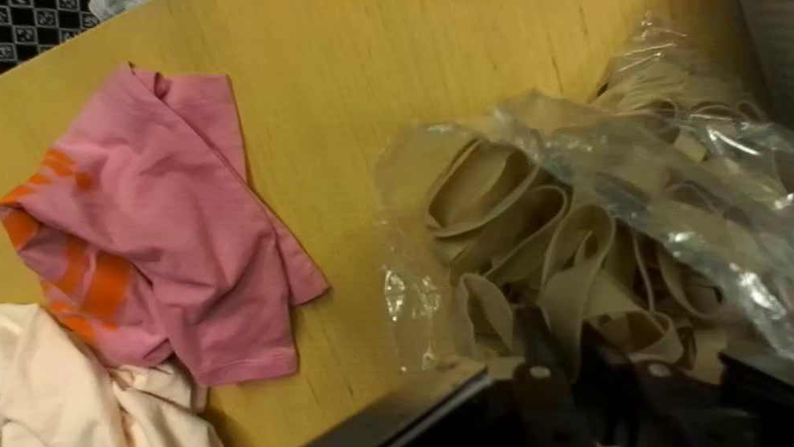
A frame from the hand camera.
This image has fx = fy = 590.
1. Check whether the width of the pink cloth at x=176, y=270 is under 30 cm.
Yes.
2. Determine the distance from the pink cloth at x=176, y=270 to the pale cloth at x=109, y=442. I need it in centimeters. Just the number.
14.6
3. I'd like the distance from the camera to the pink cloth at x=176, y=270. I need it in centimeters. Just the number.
36.7
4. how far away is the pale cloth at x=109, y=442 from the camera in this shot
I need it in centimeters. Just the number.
41.3
